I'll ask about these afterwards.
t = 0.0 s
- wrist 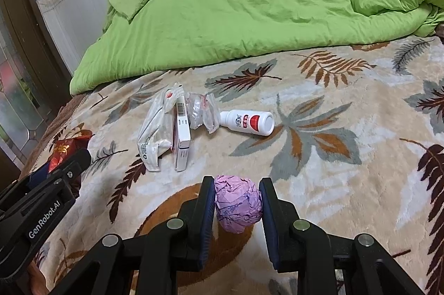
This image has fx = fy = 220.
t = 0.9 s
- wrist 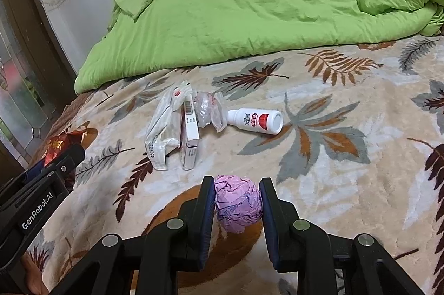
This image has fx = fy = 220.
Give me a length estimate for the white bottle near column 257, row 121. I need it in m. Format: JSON {"answer_m": 0.076}
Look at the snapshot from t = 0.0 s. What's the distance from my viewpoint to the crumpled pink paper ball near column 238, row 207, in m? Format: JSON {"answer_m": 0.104}
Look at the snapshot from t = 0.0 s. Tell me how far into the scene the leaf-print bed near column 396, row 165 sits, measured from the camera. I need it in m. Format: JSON {"answer_m": 0.181}
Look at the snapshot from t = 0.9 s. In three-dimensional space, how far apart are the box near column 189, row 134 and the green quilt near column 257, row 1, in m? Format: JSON {"answer_m": 0.430}
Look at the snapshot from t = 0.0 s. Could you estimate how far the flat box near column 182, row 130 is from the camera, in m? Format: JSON {"answer_m": 0.255}
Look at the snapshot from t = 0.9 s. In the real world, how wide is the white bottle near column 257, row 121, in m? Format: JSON {"answer_m": 0.030}
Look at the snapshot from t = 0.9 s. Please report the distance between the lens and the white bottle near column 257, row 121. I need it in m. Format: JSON {"answer_m": 0.268}
